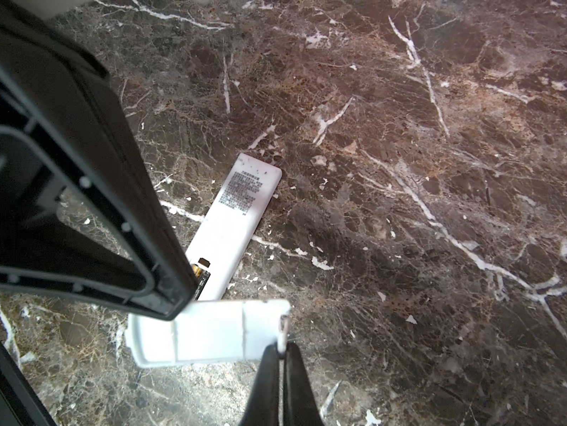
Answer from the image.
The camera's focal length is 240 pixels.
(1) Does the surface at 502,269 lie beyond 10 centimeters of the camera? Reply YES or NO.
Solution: YES
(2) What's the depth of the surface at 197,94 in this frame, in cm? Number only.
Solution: 30.1
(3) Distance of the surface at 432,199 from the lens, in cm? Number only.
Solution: 23.3
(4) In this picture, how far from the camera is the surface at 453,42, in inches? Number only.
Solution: 11.3
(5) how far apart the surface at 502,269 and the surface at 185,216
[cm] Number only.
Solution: 30.1
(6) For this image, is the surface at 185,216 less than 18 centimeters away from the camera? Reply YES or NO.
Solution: NO
